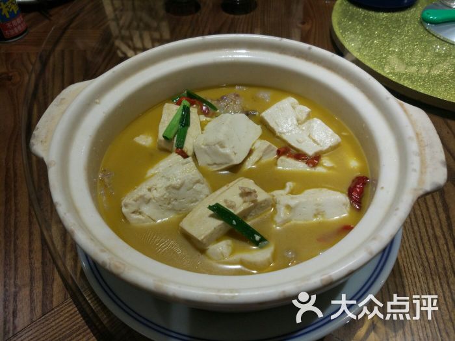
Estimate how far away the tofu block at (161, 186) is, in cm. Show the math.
Edge pixels: (129, 222), (196, 166)
True size ≈ 5.7 cm
Size in the image = sqrt((196 - 129)^2 + (222 - 166)^2) = 87 px
Focal length ≈ 370 px
Distance = focal length * true size / size in the image = 370 * 5.7 / 87 = 24.2 cm
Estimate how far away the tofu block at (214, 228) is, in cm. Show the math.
Edge pixels: (185, 235), (261, 188)
True size ≈ 5.6 cm
Size in the image = sqrt((261 - 185)^2 + (235 - 188)^2) = 89 px
Distance = focal length * true size / size in the image = 370 * 5.6 / 89 = 23.3 cm
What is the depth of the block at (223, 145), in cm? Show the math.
Edge pixels: (244, 114), (206, 169)
True size ≈ 4.8 cm
Size in the image = sqrt((244 - 206)^2 + (169 - 114)^2) = 67 px
Distance = focal length * true size / size in the image = 370 * 4.8 / 67 = 26.5 cm
